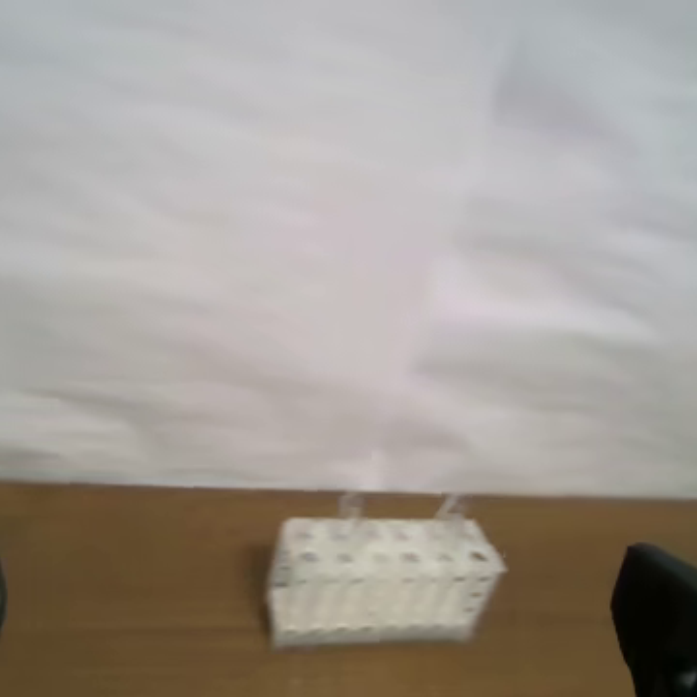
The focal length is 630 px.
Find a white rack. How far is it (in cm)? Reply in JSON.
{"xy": [384, 579], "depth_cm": 48.9}
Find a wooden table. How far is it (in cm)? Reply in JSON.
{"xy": [126, 562], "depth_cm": 55.8}
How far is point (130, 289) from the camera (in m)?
0.53
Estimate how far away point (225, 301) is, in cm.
55.6
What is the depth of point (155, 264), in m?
0.53
